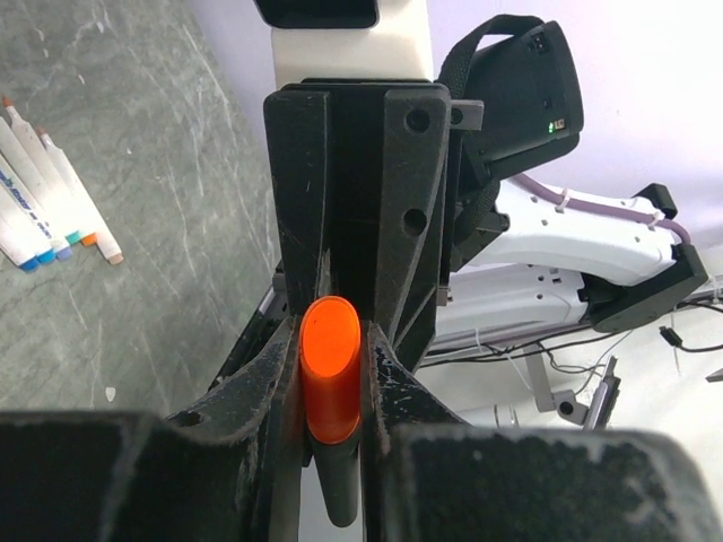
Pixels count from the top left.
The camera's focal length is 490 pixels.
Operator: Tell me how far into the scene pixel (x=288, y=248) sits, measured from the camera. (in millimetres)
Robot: 166
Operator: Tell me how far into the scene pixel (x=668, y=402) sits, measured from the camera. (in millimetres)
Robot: 1092
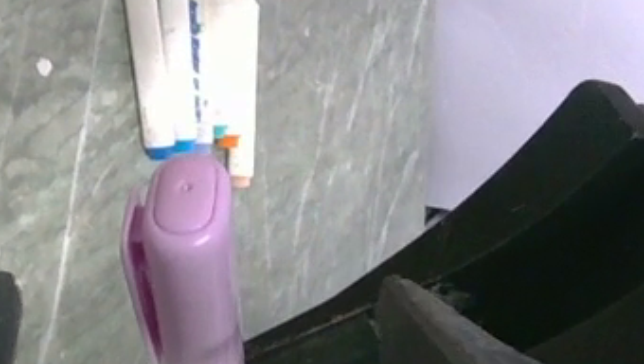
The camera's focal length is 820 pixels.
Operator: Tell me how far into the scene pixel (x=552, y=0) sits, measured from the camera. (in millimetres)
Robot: 738
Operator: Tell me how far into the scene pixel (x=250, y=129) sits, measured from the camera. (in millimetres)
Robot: 416
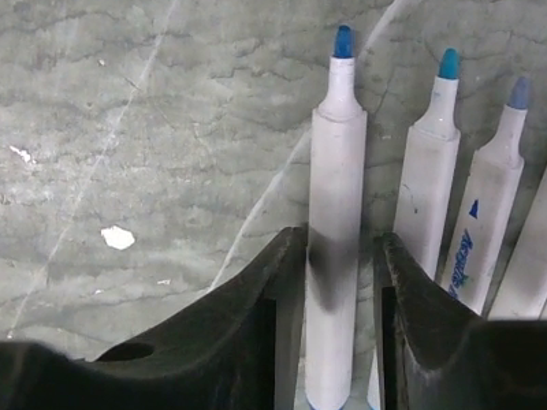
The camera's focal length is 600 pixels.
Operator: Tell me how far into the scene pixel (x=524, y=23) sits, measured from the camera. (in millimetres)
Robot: 129
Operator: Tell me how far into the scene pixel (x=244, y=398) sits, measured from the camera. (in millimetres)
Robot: 73
